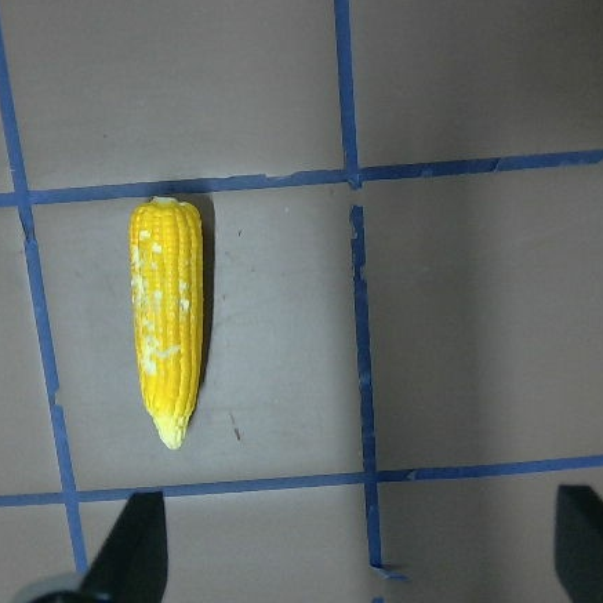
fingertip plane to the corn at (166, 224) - 0.27m
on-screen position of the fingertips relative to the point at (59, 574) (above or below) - Above
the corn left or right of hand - Left
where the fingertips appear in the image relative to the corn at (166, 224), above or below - Below
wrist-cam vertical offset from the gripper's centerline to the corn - 0.06m up
